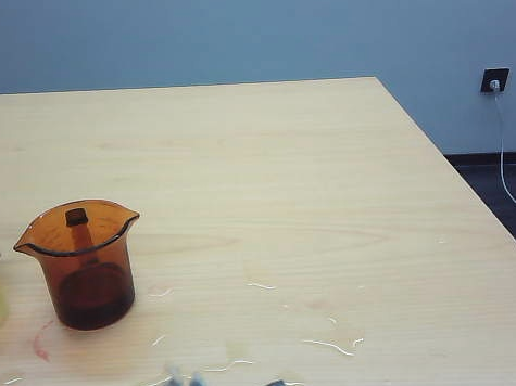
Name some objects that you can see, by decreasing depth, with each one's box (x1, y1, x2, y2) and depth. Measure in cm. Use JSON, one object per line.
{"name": "black wall socket", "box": [480, 68, 509, 93], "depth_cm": 174.5}
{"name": "amber glass cup", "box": [14, 200, 139, 330], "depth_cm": 27.7}

